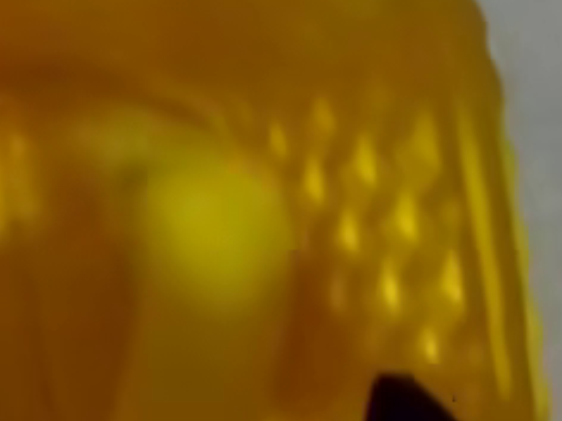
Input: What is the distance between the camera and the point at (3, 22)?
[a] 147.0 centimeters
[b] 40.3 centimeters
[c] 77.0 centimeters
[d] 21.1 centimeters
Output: d
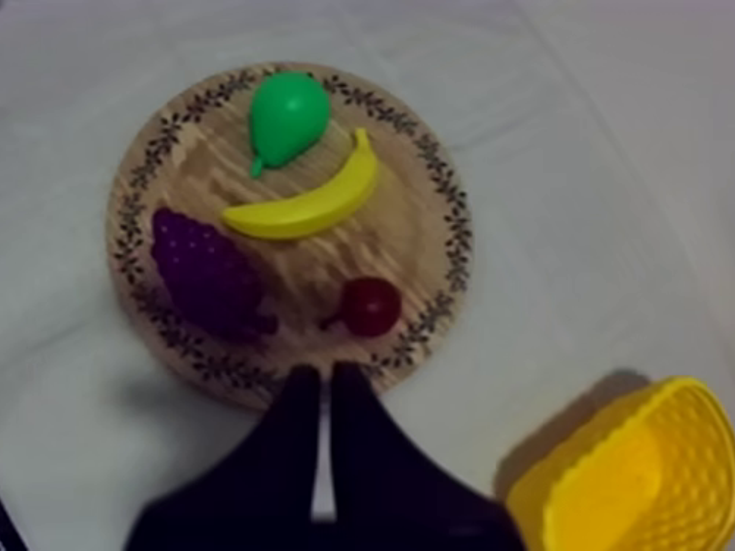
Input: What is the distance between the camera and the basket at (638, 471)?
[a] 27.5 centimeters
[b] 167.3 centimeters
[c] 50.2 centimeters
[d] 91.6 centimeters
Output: c
